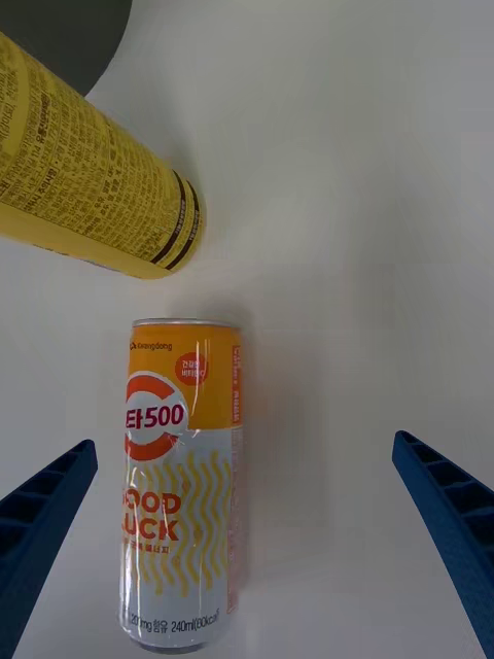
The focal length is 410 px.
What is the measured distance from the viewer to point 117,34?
0.867 feet

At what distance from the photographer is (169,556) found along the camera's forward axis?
0.158 meters

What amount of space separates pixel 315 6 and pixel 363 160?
9.3cm

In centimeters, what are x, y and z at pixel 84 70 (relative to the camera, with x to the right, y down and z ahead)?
(-10.5, -17.0, 26.1)

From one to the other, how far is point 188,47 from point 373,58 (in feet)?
0.377

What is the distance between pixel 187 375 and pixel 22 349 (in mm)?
172

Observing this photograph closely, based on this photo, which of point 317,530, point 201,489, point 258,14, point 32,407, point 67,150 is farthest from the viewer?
point 32,407

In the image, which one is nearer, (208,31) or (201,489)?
(201,489)

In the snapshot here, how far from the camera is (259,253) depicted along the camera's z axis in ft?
0.692

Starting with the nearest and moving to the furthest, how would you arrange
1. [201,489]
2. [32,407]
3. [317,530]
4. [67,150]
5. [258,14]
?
[67,150], [201,489], [317,530], [258,14], [32,407]

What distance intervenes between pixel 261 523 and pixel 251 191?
17.1cm

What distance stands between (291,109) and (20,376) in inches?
9.51

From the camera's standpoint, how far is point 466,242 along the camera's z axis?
0.171 m

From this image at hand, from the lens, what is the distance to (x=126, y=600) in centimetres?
16.3

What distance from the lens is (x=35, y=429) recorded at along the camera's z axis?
26.5cm

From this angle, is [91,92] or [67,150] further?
[91,92]

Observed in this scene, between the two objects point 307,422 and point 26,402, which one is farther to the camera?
point 26,402

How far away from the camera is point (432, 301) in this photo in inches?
6.89

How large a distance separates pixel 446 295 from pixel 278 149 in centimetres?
11.3

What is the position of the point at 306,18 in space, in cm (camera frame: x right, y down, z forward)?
(3.2, -16.6, 21.2)

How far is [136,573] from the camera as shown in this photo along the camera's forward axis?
0.526 ft

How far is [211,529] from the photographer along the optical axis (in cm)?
16.4

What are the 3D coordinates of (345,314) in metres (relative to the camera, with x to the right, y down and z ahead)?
(0.047, -0.007, 0.190)
